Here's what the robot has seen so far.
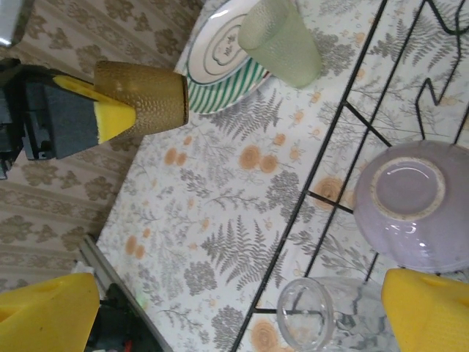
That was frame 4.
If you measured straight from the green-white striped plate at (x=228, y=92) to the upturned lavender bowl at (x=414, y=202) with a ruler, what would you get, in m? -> approx. 0.369 m
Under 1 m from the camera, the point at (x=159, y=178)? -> yep
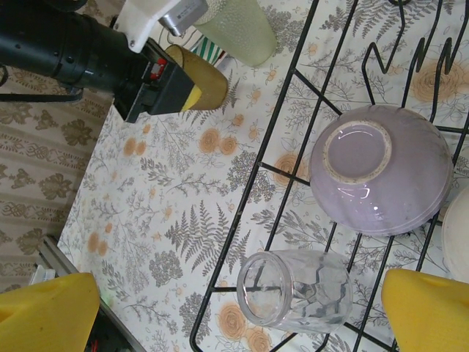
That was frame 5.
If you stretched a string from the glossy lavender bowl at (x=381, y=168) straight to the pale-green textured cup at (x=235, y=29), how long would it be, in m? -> approx. 0.250 m
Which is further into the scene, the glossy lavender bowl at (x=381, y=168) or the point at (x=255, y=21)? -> the point at (x=255, y=21)
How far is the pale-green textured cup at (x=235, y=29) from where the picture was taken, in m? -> approx. 0.347 m
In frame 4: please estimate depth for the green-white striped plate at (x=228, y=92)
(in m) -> approx. 0.505 m
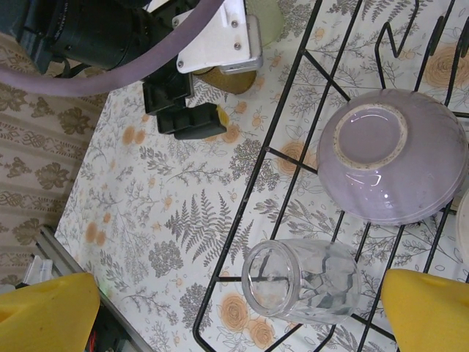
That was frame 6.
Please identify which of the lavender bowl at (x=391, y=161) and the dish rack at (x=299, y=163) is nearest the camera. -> the lavender bowl
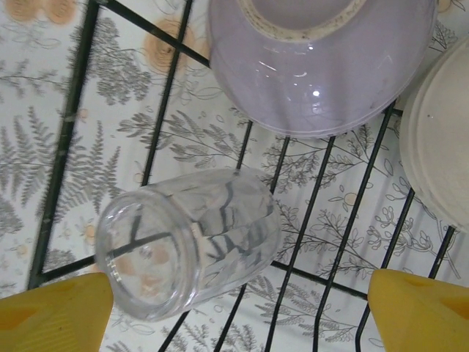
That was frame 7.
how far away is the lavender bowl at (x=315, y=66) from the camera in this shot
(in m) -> approx. 0.111 m
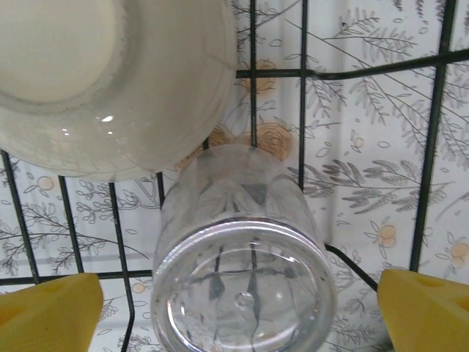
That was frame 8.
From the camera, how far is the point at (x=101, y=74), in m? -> approx. 0.077 m
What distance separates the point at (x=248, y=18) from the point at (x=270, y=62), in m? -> approx. 0.027 m
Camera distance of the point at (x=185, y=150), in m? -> approx. 0.111 m
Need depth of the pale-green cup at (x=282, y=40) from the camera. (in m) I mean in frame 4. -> approx. 0.340 m
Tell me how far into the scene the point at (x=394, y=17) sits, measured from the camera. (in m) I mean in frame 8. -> approx. 0.162 m
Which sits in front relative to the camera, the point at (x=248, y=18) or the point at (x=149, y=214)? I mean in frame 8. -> the point at (x=248, y=18)
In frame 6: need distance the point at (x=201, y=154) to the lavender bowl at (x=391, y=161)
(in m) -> approx. 0.285 m
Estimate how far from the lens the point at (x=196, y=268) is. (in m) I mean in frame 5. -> approx. 0.394 m
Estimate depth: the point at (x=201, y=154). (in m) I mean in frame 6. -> approx. 0.428 m
